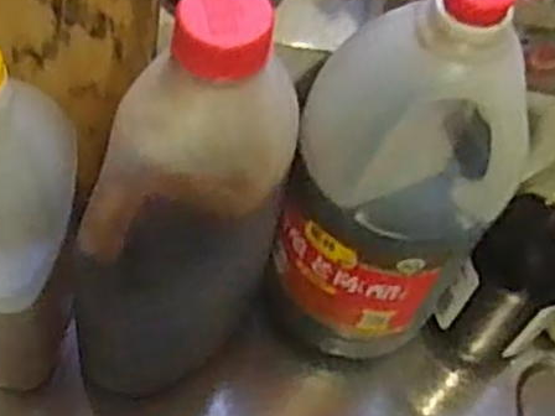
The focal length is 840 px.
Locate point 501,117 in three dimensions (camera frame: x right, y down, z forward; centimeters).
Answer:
(10.4, -4.4, 43.7)

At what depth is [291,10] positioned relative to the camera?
57.3cm

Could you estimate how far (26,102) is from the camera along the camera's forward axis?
43.8 centimetres

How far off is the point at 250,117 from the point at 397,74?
77 millimetres

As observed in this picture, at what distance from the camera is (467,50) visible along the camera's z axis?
1.372ft

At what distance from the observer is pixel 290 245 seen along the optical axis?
0.540 metres

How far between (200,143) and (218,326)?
0.678 feet

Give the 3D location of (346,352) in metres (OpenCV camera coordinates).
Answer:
(0.044, 0.101, 0.616)

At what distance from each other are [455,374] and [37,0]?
389mm

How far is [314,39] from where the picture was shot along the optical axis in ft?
1.872

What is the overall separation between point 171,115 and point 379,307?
0.205 metres

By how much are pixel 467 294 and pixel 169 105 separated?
0.267 m

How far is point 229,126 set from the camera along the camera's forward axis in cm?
40.5

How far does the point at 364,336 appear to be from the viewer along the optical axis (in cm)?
57.7

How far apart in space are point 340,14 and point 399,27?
0.157m

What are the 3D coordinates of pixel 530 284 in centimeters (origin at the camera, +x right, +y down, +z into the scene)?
(14.8, 4.6, 55.6)

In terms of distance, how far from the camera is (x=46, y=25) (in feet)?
1.601

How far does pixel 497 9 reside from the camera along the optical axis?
403 mm
